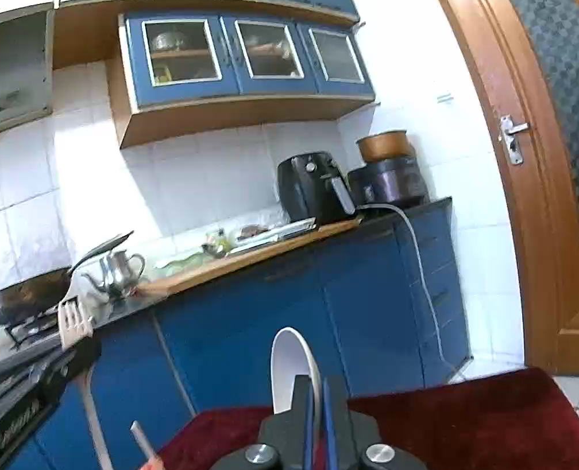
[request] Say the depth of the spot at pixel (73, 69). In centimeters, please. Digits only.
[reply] 109.5
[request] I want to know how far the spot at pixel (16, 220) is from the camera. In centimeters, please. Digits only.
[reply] 94.6
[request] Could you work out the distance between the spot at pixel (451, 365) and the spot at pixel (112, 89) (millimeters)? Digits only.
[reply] 1786
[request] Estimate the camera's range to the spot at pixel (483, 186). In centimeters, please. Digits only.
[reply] 126.8
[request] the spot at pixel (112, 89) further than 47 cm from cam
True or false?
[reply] True.
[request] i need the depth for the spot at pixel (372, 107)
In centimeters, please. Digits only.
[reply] 160.3
